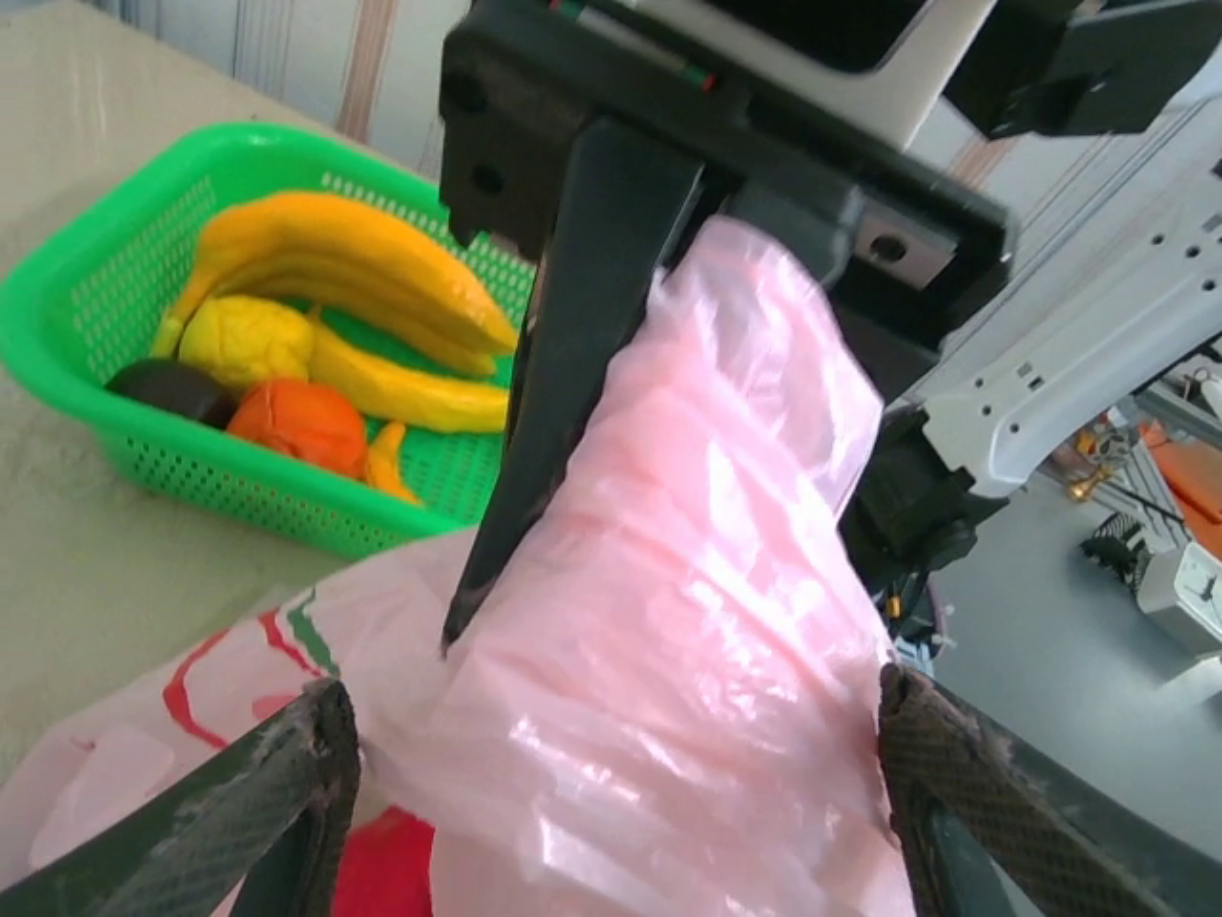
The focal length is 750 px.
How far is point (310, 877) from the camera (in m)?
0.09
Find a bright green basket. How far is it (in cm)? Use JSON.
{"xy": [83, 304], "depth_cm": 34.7}
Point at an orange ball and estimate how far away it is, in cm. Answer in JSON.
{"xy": [298, 419], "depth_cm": 36.2}
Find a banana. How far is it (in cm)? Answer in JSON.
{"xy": [302, 239], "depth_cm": 41.5}
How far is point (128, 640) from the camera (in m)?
0.34
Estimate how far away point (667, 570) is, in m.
0.09
